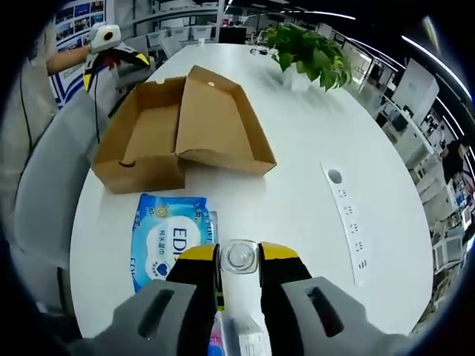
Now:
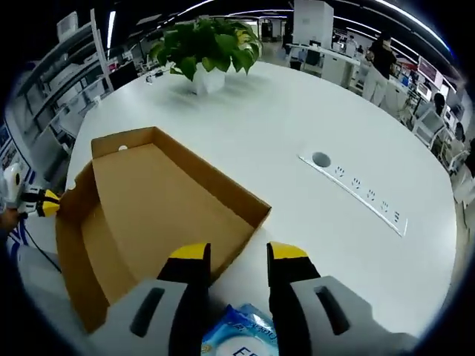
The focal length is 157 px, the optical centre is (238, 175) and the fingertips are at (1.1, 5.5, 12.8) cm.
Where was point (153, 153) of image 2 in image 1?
[229, 100]
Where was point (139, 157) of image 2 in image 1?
[219, 97]
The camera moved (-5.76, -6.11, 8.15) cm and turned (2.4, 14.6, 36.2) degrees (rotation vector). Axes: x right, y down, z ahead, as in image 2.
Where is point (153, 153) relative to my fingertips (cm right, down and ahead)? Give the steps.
Same point in image 1: (229, 100)
Lens distortion: too large to triangulate
Depth ~ 27.0 cm
Right of the camera ~ -16.5 cm
Down from the camera ~ -4.3 cm
Offset = (right, down, depth) - fingertips = (-16.5, -4.3, 27.0) - (1.1, 5.5, 12.8) = (-17.6, -9.8, 14.2) cm
Between the fingers? no
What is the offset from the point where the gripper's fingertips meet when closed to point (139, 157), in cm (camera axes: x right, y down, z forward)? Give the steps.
Same point in image 1: (219, 97)
Lens distortion: too large to triangulate
Depth ~ 24.6 cm
Right of the camera ~ -18.1 cm
Down from the camera ~ -3.3 cm
Offset = (right, down, depth) - fingertips = (-18.1, -3.3, 24.6) - (1.1, 5.5, 12.8) = (-19.2, -8.8, 11.8) cm
Between the fingers? no
